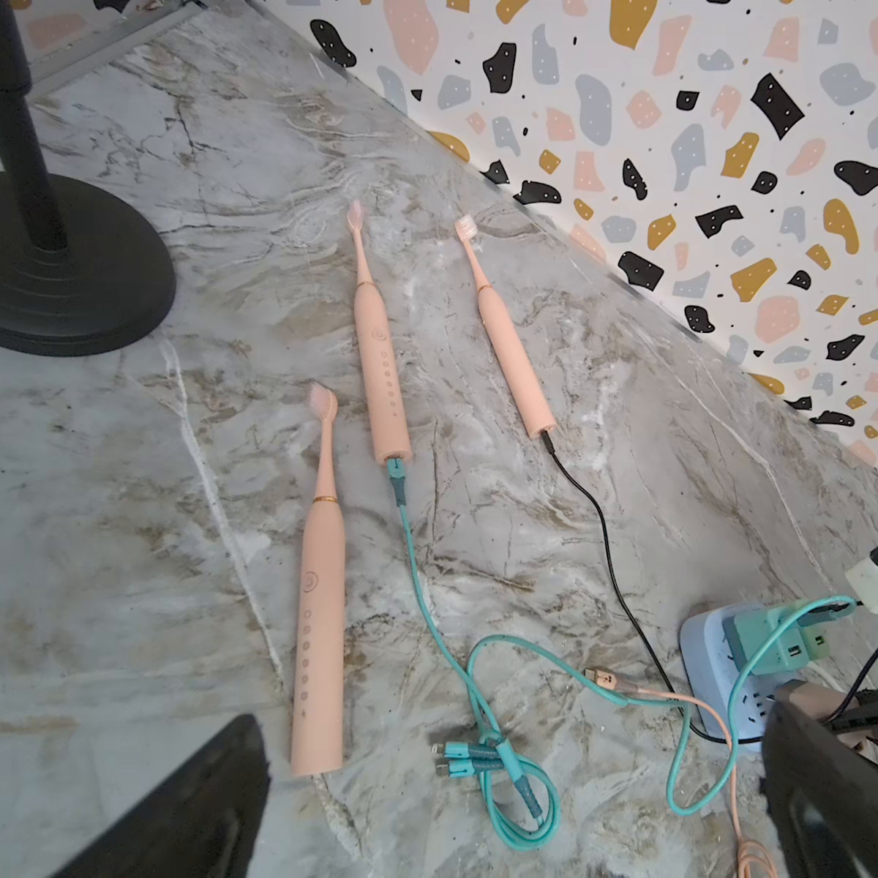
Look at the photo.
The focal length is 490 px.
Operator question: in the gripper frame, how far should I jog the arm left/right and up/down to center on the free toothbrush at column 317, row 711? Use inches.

3.8 in left, then 5.2 in down

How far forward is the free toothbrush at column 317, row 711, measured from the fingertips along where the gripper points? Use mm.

106 mm

